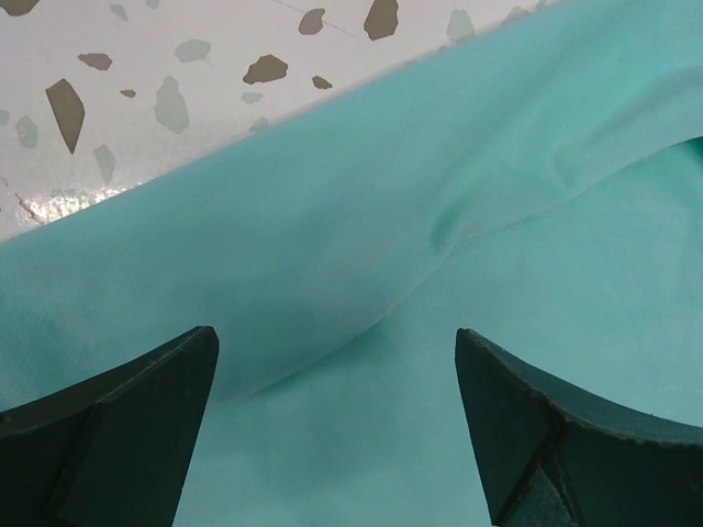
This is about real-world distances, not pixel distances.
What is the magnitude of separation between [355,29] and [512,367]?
158 millimetres

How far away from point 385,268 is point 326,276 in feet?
0.09

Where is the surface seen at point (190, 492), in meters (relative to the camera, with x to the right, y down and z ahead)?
(-0.074, 0.100, 0.187)

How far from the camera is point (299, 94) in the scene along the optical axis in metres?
0.18

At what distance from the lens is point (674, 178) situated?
238mm

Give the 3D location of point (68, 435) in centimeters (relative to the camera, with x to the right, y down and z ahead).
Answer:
(-4.9, 2.8, 7.1)

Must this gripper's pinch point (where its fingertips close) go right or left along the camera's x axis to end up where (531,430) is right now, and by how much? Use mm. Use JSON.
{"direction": "right", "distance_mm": 43}

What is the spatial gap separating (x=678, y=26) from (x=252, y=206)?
0.25 meters

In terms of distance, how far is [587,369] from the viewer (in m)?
0.23

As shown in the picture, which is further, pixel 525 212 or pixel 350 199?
pixel 525 212

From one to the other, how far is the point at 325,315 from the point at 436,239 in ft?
0.21

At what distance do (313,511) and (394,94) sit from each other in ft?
0.65

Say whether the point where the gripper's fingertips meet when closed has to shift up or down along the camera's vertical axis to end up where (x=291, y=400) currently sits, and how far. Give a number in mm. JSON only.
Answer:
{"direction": "down", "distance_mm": 36}

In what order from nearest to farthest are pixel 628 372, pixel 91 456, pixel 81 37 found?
pixel 91 456 → pixel 81 37 → pixel 628 372

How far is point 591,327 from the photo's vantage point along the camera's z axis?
23.1cm

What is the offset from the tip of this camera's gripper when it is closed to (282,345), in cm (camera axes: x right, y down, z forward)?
(-2.6, 1.0, 4.2)

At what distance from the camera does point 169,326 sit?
0.588 ft

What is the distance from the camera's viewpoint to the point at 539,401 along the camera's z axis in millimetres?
84

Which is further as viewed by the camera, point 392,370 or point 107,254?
point 392,370

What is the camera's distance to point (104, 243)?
6.69 inches

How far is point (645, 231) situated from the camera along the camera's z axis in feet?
0.77

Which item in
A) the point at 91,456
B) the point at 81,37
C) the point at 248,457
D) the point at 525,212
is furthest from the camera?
the point at 525,212

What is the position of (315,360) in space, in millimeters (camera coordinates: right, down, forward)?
(-20, 43, 195)

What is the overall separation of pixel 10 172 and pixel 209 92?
0.265ft

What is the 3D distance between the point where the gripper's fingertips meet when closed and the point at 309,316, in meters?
0.05

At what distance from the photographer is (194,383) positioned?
0.414ft
